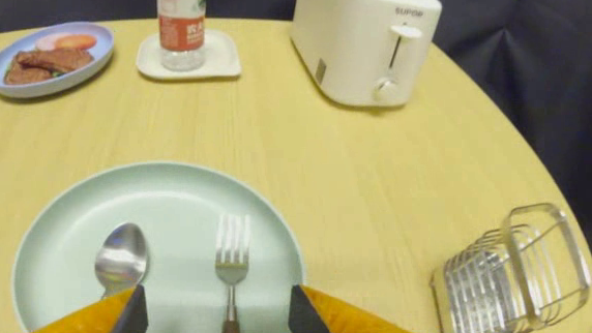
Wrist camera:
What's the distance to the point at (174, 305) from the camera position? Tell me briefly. The point at (174, 305) has a depth from the camera of 20.3cm.
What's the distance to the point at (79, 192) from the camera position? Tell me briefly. The point at (79, 192) has a depth from the camera of 22.5cm.
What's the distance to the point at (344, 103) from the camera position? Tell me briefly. The point at (344, 103) has a depth from the camera of 40.5cm.
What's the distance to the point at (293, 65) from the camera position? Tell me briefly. The point at (293, 65) has a depth from the camera of 46.3cm.
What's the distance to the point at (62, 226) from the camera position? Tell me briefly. The point at (62, 226) has a depth from the camera of 21.1cm.
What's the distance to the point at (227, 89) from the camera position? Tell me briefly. The point at (227, 89) has a depth from the camera of 39.7cm.
